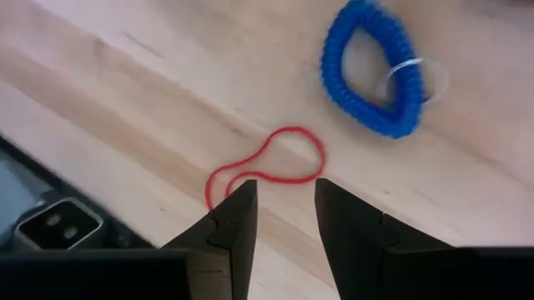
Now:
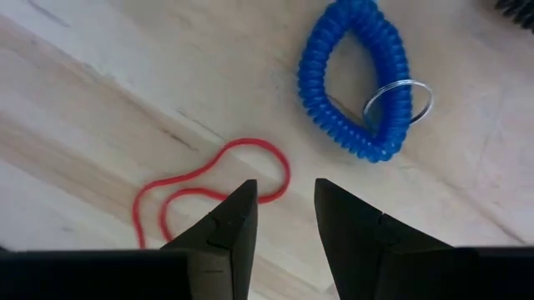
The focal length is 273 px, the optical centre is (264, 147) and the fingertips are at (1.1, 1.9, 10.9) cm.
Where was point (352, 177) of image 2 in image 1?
[381, 155]
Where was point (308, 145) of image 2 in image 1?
[337, 128]
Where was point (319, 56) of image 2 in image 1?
[334, 52]
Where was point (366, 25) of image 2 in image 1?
[368, 21]
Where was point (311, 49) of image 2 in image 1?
[328, 47]
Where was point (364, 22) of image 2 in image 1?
[366, 19]
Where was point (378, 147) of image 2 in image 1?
[398, 124]
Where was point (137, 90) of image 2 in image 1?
[207, 97]
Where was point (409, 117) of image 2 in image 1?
[421, 93]
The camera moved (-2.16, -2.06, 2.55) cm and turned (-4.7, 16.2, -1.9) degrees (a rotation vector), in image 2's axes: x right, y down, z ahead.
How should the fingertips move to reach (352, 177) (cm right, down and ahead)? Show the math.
Match in image 1: (381, 155)
Lens distortion: small
Without the rotation = (381, 155) rotated by (4.7, -16.2, 1.9) degrees = (298, 135)
Shift in x = 298 - 352 = -54 px
Pixels from centre = 298 - 264 = 34 px
Depth = (focal length * move right - pixels from centre * move ahead) / shift = (273 * (-2.16) - 34 * 2.55) / (-54) = (-589.68 - 86.7) / (-54) = -676.38 / (-54) = 12.5 cm
Right of the camera = (x - centre x) * depth / focal length = (352 - 264) * 12.5 / 273 = 4.0 cm
Down from the camera = (y - centre y) * depth / focal length = (177 - 147) * 12.5 / 273 = 1.4 cm
From the fingertips = (right, down, depth) - fingertips = (4.0, 1.4, 12.5) - (1.1, 1.9, 10.9) = (2.9, -0.5, 1.6) cm
If I closed now, would that point be between the fingertips? no
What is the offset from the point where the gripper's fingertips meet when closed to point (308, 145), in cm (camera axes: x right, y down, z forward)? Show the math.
Match in image 1: (337, 128)
Lens distortion: small
Without the rotation = (337, 128) rotated by (4.7, -16.2, 1.9) degrees = (259, 107)
Shift in x = 259 - 308 = -49 px
Pixels from centre = 259 - 264 = -5 px
Depth = (focal length * move right - pixels from centre * move ahead) / shift = (273 * (-2.16) - (-5) * 2.55) / (-49) = (-589.68 - (-12.75)) / (-49) = -576.93 / (-49) = 11.8 cm
Right of the camera = (x - centre x) * depth / focal length = (308 - 264) * 11.8 / 273 = 1.9 cm
Down from the camera = (y - centre y) * depth / focal length = (145 - 147) * 11.8 / 273 = -0.1 cm
From the fingertips = (right, down, depth) - fingertips = (1.9, -0.1, 11.8) - (1.1, 1.9, 10.9) = (0.8, -2.0, 0.9) cm
If I closed now, would that point be between the fingertips? no
